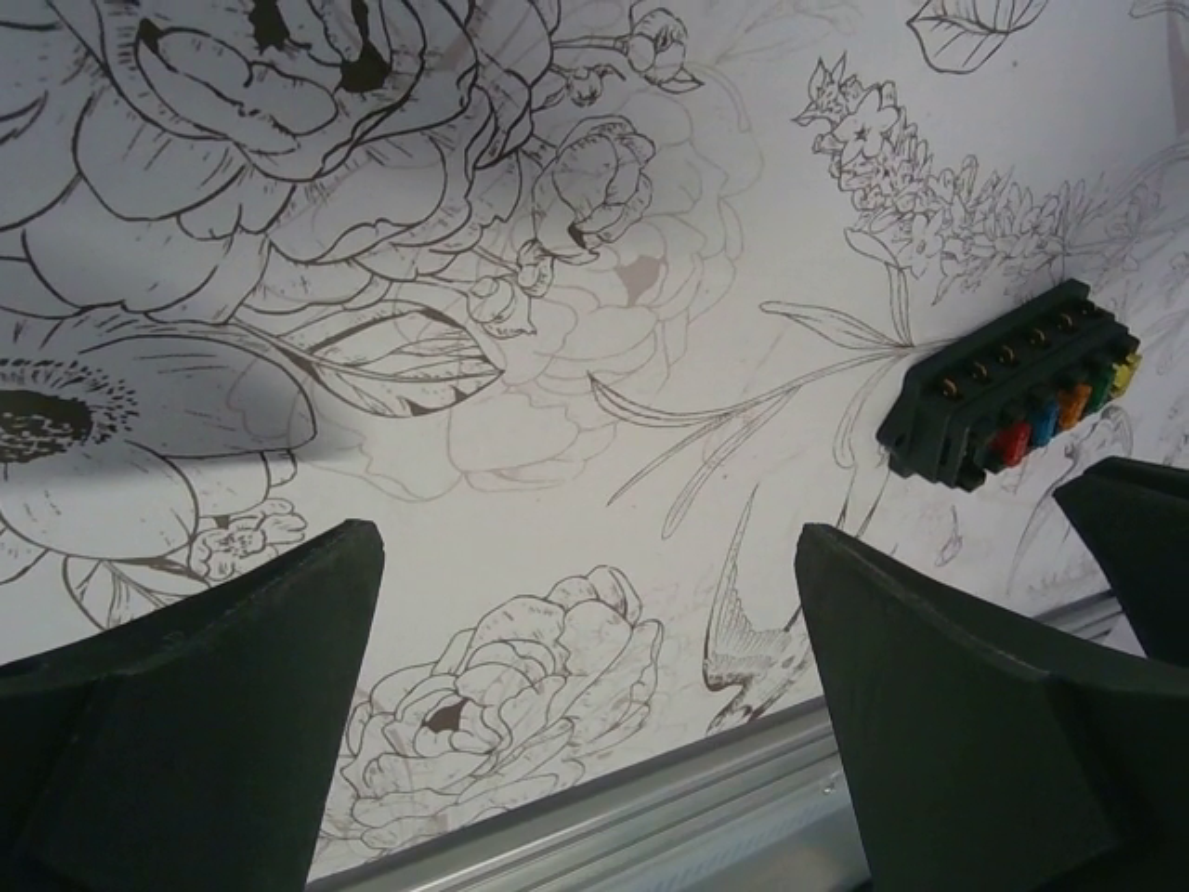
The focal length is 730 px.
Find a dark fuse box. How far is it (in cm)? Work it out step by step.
Position in the image: (989, 400)
Endpoints: (890, 459), (1121, 324)
Span in pixels = sqrt((1121 - 890)^2 + (459 - 324)^2) = 268 px
Actual span: about 10.1 cm
Depth = focal length * actual span / span in pixels = 730 * 10.1 / 268 = 27.5 cm
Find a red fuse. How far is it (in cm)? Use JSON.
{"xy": [1009, 445], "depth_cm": 26.2}
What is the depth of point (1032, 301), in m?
0.28
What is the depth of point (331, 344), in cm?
14.7
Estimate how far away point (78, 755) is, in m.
0.06
